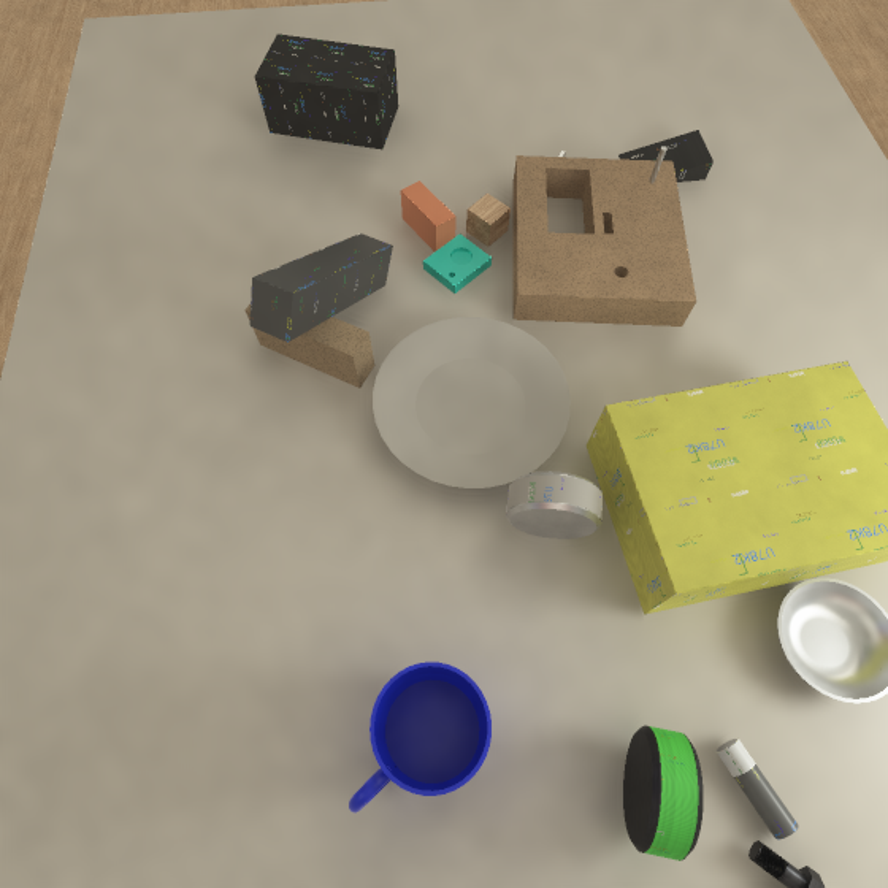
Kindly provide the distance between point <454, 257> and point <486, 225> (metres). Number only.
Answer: 0.052
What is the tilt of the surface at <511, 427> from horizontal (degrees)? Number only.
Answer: 2
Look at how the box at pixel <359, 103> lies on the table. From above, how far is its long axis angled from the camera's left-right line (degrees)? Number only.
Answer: 12
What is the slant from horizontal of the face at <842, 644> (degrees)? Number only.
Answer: 0
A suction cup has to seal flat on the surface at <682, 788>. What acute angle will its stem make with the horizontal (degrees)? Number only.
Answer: 85
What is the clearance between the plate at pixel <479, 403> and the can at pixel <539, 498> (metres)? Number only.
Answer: 0.013
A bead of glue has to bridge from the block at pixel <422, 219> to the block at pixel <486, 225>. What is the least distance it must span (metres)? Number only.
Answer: 0.023
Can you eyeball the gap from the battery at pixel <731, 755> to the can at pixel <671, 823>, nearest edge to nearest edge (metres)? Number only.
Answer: 0.039
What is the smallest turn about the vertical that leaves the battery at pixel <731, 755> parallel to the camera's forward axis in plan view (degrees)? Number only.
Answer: 30
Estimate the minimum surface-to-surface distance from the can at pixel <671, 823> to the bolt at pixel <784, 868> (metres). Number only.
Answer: 0.062
